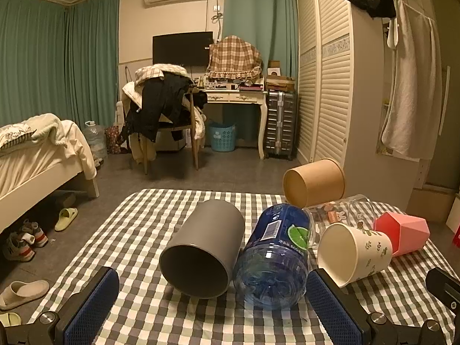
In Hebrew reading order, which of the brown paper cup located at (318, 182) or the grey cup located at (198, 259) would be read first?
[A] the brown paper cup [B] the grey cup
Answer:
A
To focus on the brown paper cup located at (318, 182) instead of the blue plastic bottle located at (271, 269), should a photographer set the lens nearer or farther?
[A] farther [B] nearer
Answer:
A
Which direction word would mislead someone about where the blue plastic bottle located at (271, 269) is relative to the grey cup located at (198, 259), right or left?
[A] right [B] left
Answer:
B
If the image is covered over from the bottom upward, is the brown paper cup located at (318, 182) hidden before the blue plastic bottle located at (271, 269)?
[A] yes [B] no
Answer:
B
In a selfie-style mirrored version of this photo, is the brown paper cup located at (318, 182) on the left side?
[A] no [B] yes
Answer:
B
